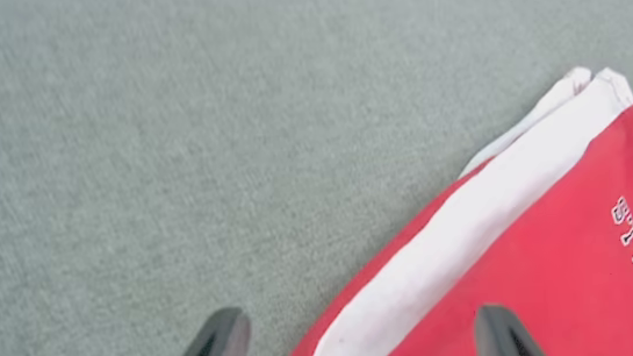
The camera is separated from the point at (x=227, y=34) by 10.5 inches.
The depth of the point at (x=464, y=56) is 13.0 inches.
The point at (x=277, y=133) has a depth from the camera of 9.7 inches.
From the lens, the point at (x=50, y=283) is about 7.1 inches away.
